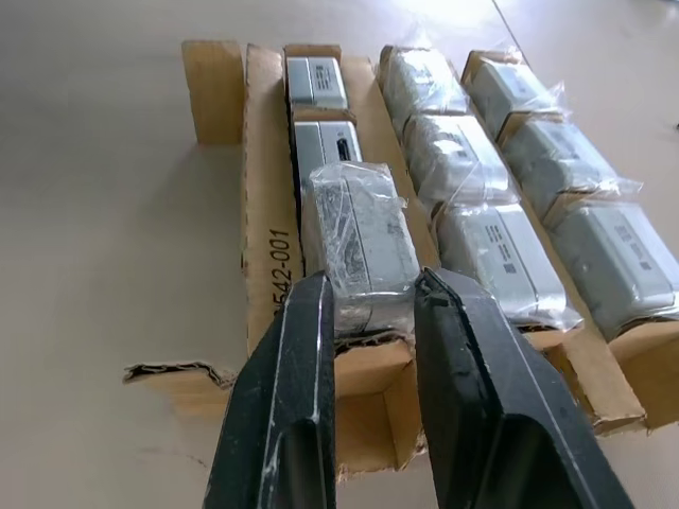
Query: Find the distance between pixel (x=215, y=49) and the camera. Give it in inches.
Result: From the lens, pixel (x=215, y=49) is about 7.0 in away.
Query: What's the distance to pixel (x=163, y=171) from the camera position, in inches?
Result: The range from the camera to pixel (x=163, y=171) is 7.7 in.
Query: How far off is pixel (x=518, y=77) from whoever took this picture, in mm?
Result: The camera is separated from pixel (x=518, y=77) by 191 mm.
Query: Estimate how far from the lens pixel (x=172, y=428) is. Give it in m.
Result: The estimated depth of pixel (x=172, y=428) from the camera is 0.129 m.
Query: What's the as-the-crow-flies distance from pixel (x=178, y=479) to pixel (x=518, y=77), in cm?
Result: The Euclidean distance from pixel (x=178, y=479) to pixel (x=518, y=77) measures 20.8 cm.
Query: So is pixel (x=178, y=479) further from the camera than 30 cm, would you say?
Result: nope
